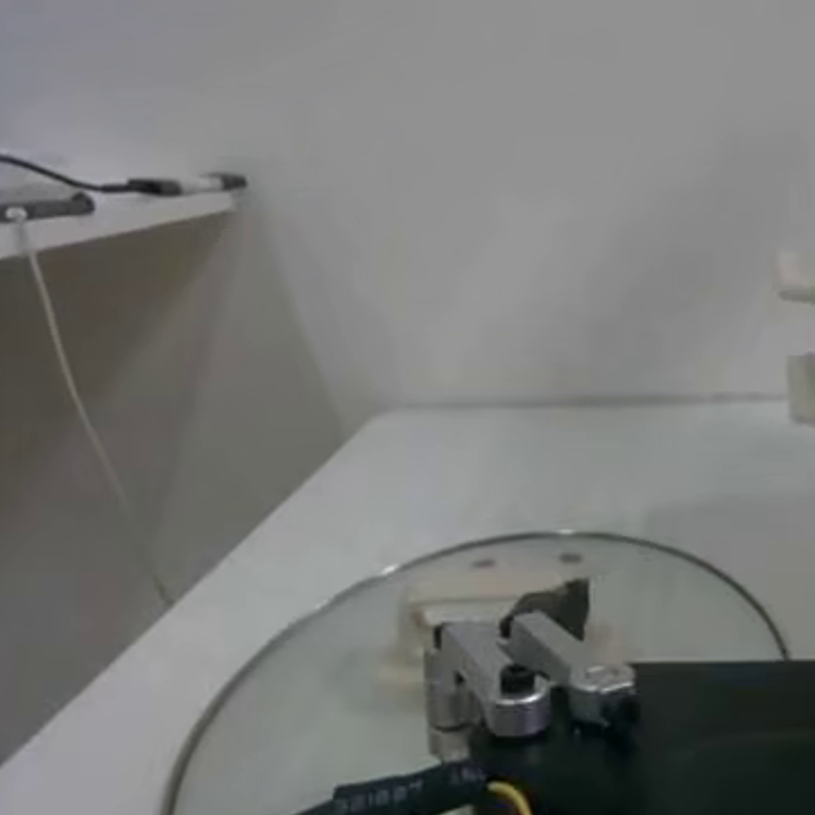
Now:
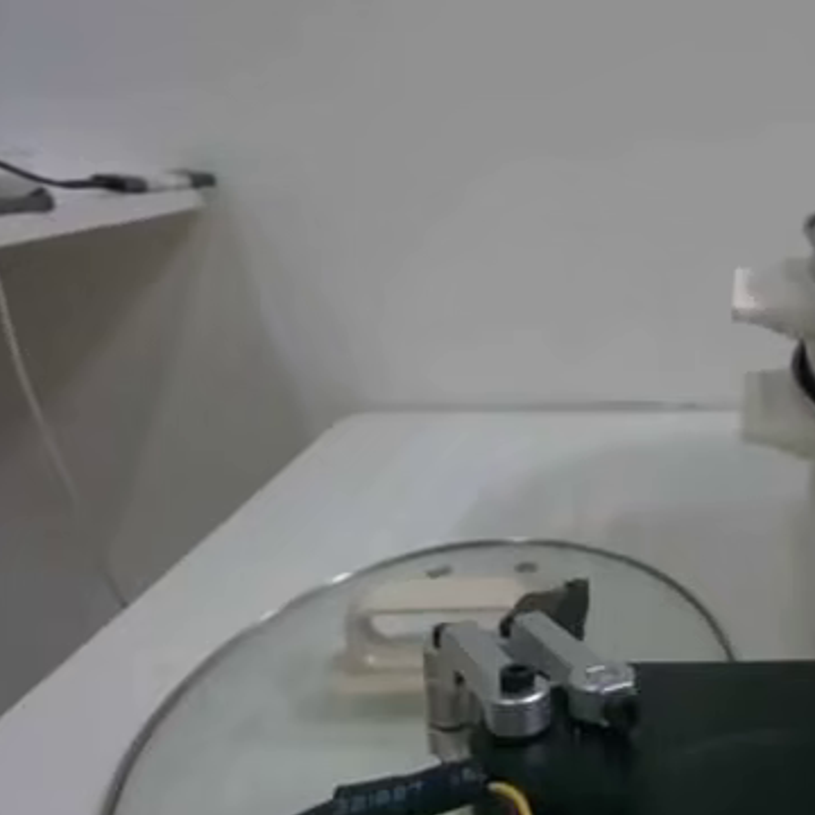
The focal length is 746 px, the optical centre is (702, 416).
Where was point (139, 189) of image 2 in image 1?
[173, 192]
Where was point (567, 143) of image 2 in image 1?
[595, 135]
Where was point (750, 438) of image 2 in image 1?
[798, 421]
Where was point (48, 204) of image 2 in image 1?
[89, 208]
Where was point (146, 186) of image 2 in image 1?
[180, 189]
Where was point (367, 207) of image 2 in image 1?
[397, 205]
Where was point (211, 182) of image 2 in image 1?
[242, 184]
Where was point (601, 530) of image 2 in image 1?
[641, 521]
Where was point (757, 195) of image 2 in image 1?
[787, 183]
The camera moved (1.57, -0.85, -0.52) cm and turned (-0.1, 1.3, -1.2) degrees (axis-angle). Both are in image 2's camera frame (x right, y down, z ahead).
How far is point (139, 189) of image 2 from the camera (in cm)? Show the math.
Same point in image 1: (173, 192)
Lens distortion: too large to triangulate
Depth by eye ≈ 58.9 cm
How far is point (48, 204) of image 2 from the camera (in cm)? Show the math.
Same point in image 1: (89, 208)
Lens distortion: too large to triangulate
Depth by eye ≈ 50.1 cm
